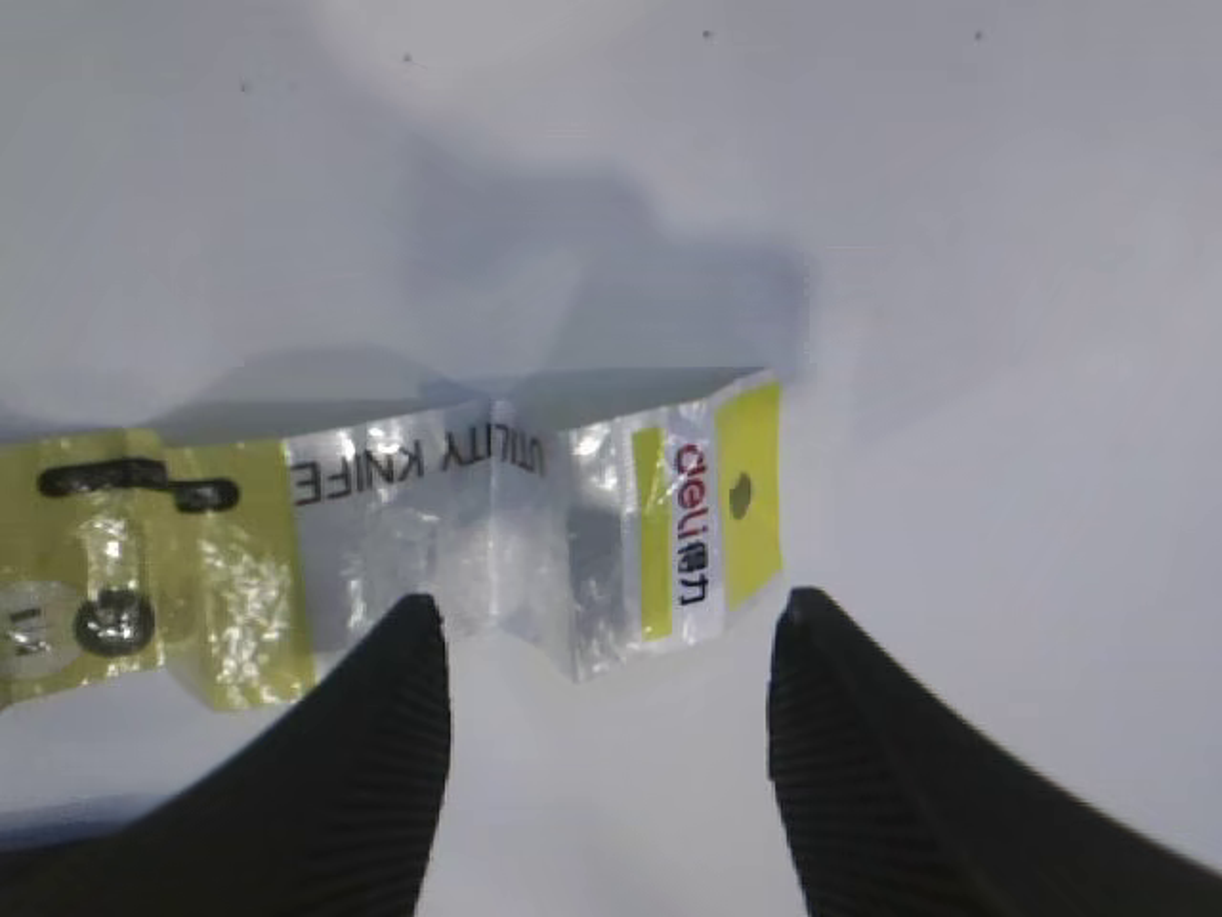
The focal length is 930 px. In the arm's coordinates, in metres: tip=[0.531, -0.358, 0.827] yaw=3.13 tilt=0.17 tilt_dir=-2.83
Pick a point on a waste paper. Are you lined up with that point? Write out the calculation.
Waste paper: at (421, 545)
Spot straight below the gripper: (586, 561)
Error right in the picture ≈ -0.024 m
Error up in the picture ≈ 0.000 m
Picture right, in the arm's axes = (cos(yaw), sin(yaw)) = (cos(3.13), sin(3.13)) = (-1.000, 0.012)
Picture up, in the arm's axes = (-sin(yaw), cos(yaw)) = (-0.012, -1.000)
Move = error right * picture right + error up * picture up = -0.024 * (-1.000, 0.012) + 0.000 * (-0.012, -1.000) = (0.024, 0.000) m
New position = tip + move = (0.531, -0.358) + (0.024, 0.000) = (0.555, -0.358) m
Length of the move = sqrt(0.024^2 + 0.000^2) = 0.024 m
Lined up (within 0.02 m)? 0.024 >= 0.02, so no
